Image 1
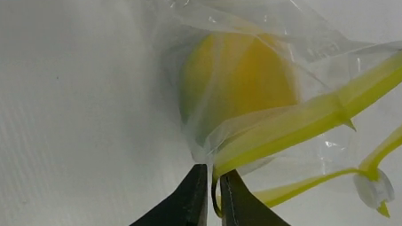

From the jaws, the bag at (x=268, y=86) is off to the right as seen in the photo.
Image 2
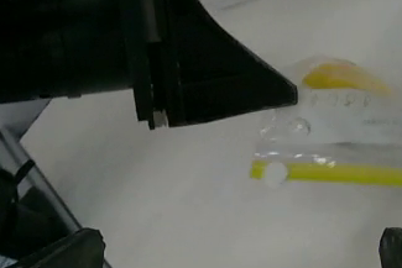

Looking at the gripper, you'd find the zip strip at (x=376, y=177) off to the right in this shot.
